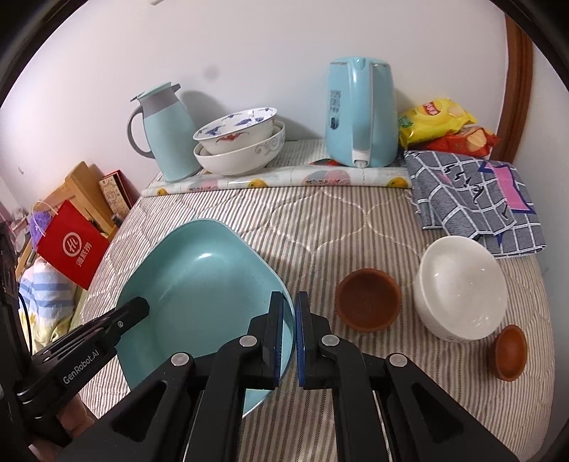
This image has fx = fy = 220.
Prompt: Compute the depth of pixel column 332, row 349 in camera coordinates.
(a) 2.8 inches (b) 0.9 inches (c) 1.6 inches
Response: (a) 2.8 inches

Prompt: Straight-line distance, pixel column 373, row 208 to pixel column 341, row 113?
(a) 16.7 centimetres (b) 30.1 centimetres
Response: (a) 16.7 centimetres

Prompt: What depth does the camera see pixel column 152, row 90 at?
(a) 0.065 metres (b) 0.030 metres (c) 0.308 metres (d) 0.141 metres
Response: (c) 0.308 metres

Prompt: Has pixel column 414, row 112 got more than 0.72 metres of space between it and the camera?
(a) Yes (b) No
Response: (b) No

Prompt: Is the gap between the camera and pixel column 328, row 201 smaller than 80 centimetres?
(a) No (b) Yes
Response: (b) Yes

